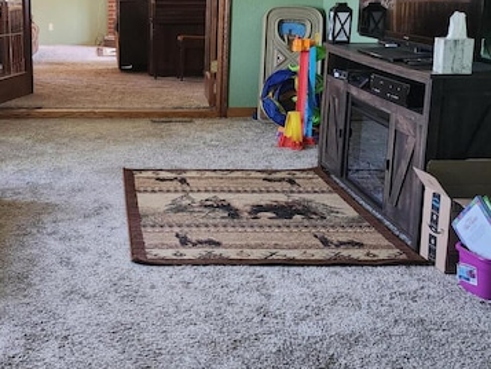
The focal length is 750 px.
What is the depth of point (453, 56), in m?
2.87
